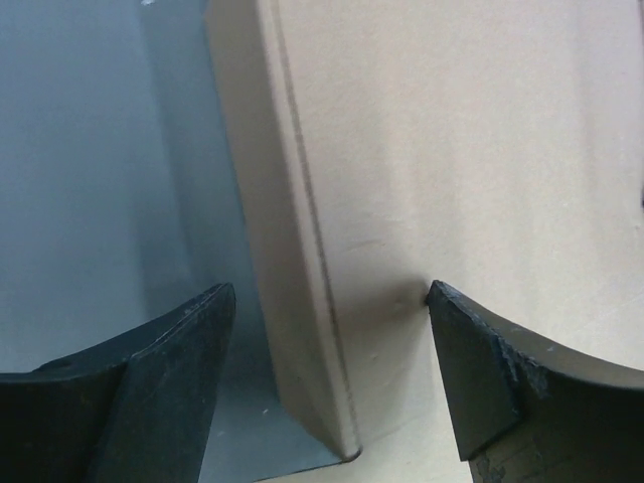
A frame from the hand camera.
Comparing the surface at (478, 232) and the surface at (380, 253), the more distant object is the surface at (478, 232).
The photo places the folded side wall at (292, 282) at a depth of 6 inches.
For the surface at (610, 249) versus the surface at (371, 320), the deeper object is the surface at (610, 249).
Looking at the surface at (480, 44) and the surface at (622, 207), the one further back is the surface at (622, 207).
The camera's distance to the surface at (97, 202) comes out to 6 inches.
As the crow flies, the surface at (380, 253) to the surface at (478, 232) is 2 inches.
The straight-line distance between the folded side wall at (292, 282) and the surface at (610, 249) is 7 inches.
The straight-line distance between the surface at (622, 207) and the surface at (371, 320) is 7 inches.
